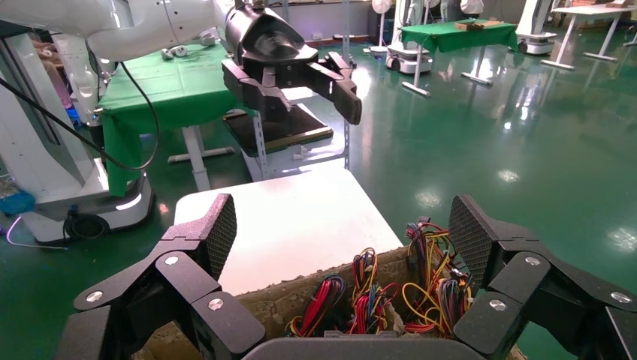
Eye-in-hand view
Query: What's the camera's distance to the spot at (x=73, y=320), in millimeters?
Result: 75 mm
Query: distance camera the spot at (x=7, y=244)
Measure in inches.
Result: 71.3 in
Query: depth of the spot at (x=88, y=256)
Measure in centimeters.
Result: 172.6 cm
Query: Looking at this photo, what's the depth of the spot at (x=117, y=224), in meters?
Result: 1.837 m
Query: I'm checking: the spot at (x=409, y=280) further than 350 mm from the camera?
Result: yes
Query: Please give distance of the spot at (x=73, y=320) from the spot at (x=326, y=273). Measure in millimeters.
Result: 373 mm
